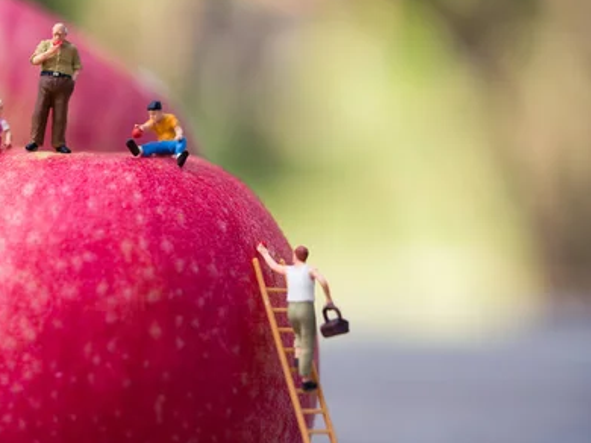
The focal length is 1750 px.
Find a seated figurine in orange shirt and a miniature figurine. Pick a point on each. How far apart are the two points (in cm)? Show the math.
Seated figurine in orange shirt: pixel (162, 134), depth: about 28.7 cm
Miniature figurine: pixel (302, 307), depth: about 26.8 cm
Gap across the image: about 3.5 cm
Depth gap = 28.7 - 26.8 = 1.9 cm
Straight-line distance = sqrt(gap across the image^2 + depth gap^2) = sqrt(3.5^2 + 1.9^2) = 4.0 cm
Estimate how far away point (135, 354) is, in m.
0.261
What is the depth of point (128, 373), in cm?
26.0
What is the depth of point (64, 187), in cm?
26.8
